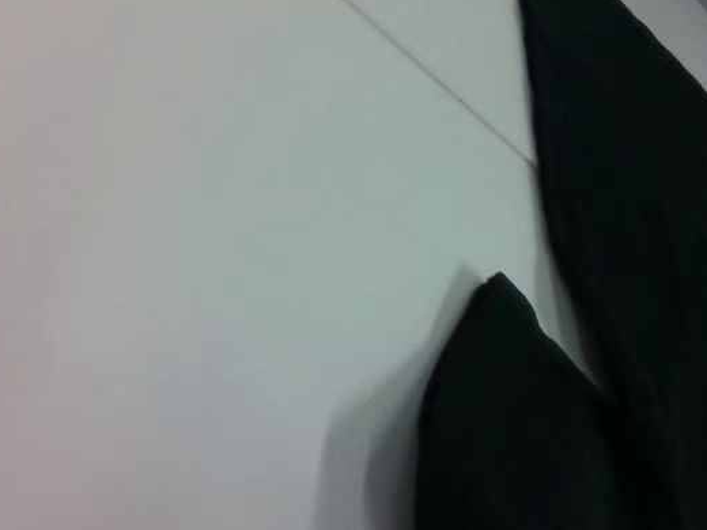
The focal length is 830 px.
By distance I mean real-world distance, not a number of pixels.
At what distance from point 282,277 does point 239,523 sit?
70 millimetres

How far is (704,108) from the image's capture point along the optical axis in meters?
0.604

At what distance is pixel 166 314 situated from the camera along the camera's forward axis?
194mm

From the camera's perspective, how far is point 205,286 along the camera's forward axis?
0.206m

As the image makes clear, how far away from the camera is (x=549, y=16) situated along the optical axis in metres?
0.483

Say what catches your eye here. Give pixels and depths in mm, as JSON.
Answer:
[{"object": "sleeve", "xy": [510, 445], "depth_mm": 252}]

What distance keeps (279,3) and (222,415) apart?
0.168m

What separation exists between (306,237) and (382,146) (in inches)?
2.71

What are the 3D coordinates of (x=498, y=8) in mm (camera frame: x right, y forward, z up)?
(79, 451, 140)

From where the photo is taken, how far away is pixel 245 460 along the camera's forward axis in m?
0.188

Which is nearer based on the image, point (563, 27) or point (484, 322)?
point (484, 322)

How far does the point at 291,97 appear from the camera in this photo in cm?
27.3

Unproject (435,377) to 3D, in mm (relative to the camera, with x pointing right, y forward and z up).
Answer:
(25, 250, -34)

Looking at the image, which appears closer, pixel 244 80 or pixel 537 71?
pixel 244 80

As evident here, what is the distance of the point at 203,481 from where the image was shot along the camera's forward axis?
6.99 inches

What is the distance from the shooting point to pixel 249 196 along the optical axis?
23.4 cm

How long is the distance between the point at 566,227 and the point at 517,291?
6.9 centimetres

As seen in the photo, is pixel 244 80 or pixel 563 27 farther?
pixel 563 27
